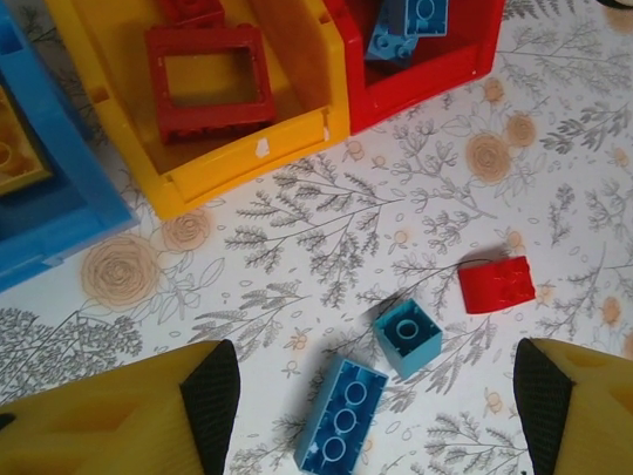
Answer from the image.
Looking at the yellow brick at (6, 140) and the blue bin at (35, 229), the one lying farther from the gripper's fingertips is the yellow brick.
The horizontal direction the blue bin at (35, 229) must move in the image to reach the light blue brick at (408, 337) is right.
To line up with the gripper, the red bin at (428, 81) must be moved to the left in this image.
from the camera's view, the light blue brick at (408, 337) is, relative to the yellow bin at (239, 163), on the right.
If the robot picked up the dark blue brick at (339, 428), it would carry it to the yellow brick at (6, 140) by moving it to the left in the frame.
